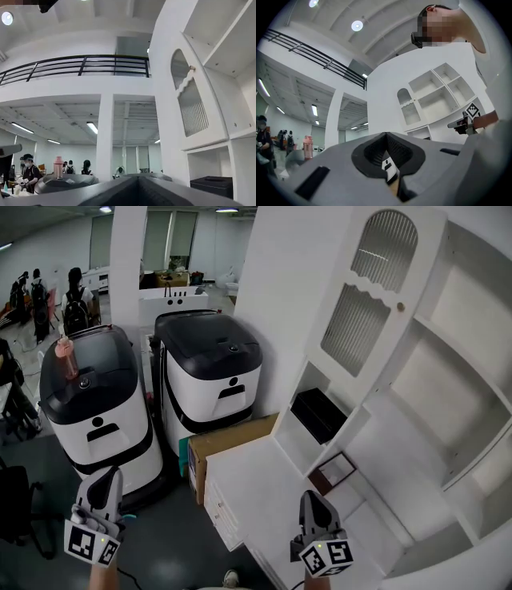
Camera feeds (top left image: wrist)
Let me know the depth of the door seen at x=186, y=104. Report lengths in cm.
51.3 cm
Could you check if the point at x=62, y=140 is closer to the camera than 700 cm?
yes
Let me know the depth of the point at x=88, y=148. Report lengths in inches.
213.7 in
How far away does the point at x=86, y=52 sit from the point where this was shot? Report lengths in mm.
3197 mm
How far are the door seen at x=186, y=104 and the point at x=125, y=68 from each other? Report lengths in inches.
91.7 in
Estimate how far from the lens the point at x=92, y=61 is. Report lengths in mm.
2600 mm
